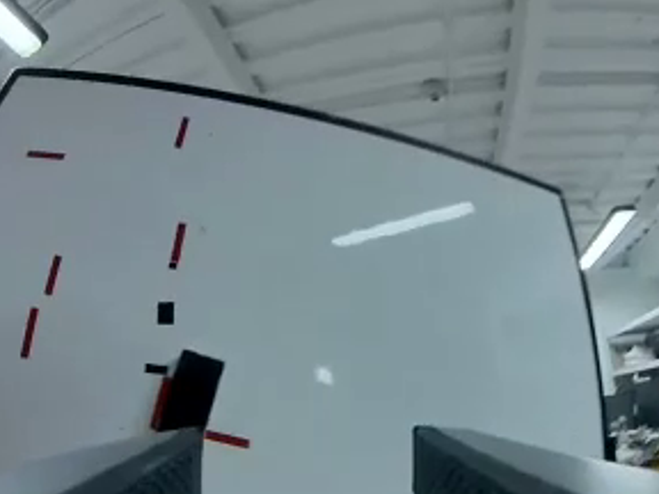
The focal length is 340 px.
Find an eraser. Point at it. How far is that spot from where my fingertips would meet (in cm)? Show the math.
Where the fingertips would meet: at (336, 426), depth ≈ 11.0 cm
Eraser: at (193, 389), depth ≈ 38.4 cm
Forward = object depth - fingertip depth = 38.4 - 11.0 = 27.4 cm
Right of the fingertips ≈ -14.8 cm
Down from the fingertips ≈ 9.1 cm
Distance = sqrt(forward^2 + right^2 + down^2) = sqrt(27.4^2 + (-14.8)^2 + 9.1^2) = 32.4 cm
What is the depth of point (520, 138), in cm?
195.0
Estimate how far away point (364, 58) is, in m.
1.734
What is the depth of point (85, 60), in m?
1.692
